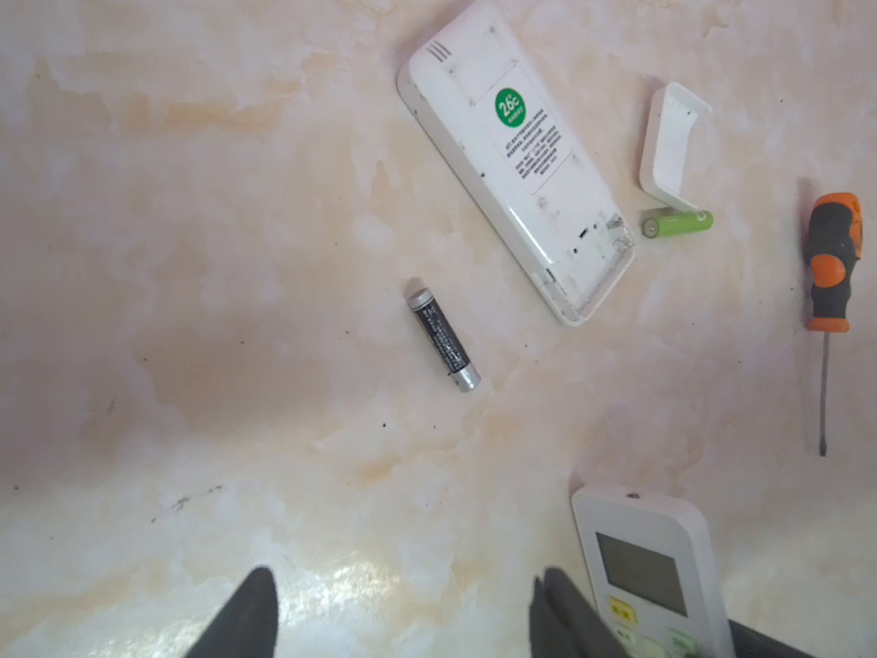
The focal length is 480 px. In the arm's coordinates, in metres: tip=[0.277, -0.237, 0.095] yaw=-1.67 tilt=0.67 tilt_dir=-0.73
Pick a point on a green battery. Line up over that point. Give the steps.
Green battery: pixel (678, 223)
Spot straight below the gripper: (295, 488)
Offset right in the picture ~ 0.192 m
Offset up in the picture ~ 0.106 m
Picture right, in the arm's axes = (cos(yaw), sin(yaw)) = (cos(-1.67), sin(-1.67)) = (-0.099, -0.995)
Picture up, in the arm's axes = (-sin(yaw), cos(yaw)) = (0.995, -0.099)
Move = offset right * picture right + offset up * picture up = 0.192 * (-0.099, -0.995) + 0.106 * (0.995, -0.099) = (0.086, -0.202) m
Goal = tip + move = (0.277, -0.237) + (0.086, -0.202) = (0.363, -0.439) m
Length of the move = sqrt(0.086**2 + (-0.202)**2) = 0.220 m
Lined up already (within 0.02 m)? 0.220 >= 0.02, so no
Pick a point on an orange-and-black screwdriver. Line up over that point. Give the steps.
Orange-and-black screwdriver: pixel (837, 217)
Spot straight below the gripper: (295, 488)
Offset right in the picture ~ 0.317 m
Offset up in the picture ~ 0.119 m
Picture right, in the arm's axes = (cos(yaw), sin(yaw)) = (cos(-1.67), sin(-1.67)) = (-0.099, -0.995)
Picture up, in the arm's axes = (-sin(yaw), cos(yaw)) = (0.995, -0.099)
Move = offset right * picture right + offset up * picture up = 0.317 * (-0.099, -0.995) + 0.119 * (0.995, -0.099) = (0.087, -0.327) m
Goal = tip + move = (0.277, -0.237) + (0.087, -0.327) = (0.364, -0.564) m
Length of the move = sqrt(0.087**2 + (-0.327)**2) = 0.338 m
Lined up already (within 0.02 m)? 0.338 >= 0.02, so no
